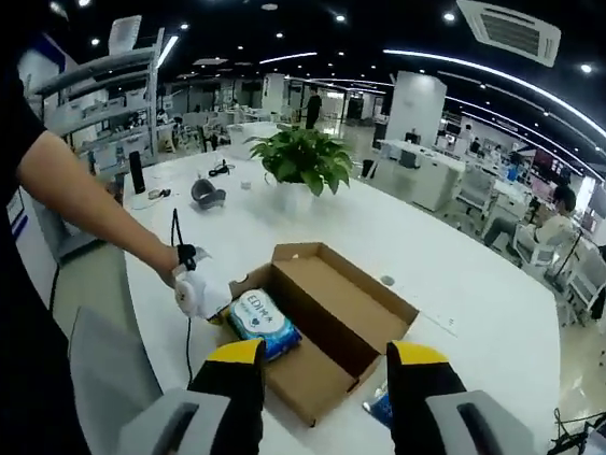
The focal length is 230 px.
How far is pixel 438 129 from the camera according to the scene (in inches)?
179.60

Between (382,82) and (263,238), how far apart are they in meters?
6.234

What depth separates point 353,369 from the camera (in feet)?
1.135

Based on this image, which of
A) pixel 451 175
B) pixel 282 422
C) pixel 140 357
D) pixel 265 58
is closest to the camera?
pixel 282 422

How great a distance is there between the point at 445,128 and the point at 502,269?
19.715 ft

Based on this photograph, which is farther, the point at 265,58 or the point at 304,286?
the point at 265,58

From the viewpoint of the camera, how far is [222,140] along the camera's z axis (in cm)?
216.0

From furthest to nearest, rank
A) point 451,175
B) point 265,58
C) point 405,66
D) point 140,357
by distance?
point 265,58 → point 405,66 → point 451,175 → point 140,357

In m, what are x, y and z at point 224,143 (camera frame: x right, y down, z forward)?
(-0.830, -0.884, 2.169)

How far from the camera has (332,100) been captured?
5.589 m

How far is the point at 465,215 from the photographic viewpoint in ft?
8.717

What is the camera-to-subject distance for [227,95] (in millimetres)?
5654

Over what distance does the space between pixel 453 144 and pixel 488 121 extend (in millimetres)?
1611

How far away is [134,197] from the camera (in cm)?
91.4

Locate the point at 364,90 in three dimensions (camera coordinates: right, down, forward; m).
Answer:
(1.601, -3.801, 5.270)

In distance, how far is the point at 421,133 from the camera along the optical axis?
4.688 metres

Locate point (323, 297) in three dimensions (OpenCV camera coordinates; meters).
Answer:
(0.038, 0.132, 0.413)

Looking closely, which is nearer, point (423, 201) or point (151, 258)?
point (151, 258)

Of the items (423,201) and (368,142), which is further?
(368,142)

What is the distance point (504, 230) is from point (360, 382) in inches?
113.03

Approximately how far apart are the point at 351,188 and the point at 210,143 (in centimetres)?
174.6

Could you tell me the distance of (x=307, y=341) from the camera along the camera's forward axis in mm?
411

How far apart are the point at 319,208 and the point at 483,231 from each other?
8.733 feet
